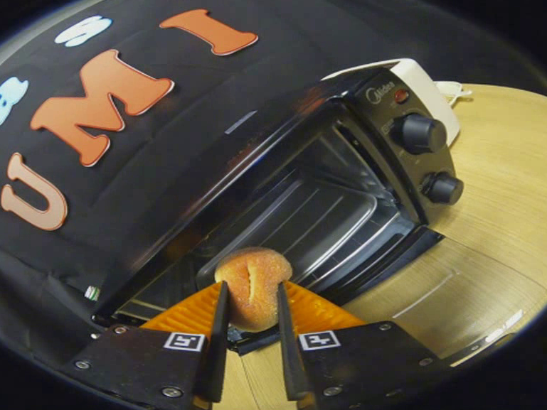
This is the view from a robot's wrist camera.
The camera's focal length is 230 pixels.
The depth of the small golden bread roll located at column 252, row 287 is 14.1 cm.
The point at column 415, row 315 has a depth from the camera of 15.4 cm.
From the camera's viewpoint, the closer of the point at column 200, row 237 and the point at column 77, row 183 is the point at column 200, row 237.
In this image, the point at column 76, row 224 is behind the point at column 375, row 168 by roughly 41.7 cm.
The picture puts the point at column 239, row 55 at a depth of 50.7 cm.
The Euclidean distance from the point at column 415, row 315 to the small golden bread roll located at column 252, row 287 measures 15.2 cm.
